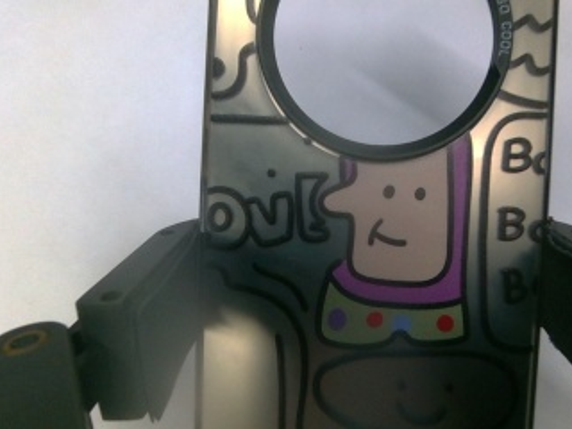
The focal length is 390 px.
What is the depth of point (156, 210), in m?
0.133
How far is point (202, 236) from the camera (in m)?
0.078
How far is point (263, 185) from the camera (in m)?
0.076
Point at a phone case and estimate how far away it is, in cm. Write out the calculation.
Location: (422, 329)
Endpoints: (201, 211), (544, 217)
Span in the image = sqrt((544 - 201)**2 + (217 - 211)**2) = 343 px
Real span ~ 6.7 cm
Distance = focal length * real span / span in the image = 390 * 6.7 / 343 = 7.6 cm
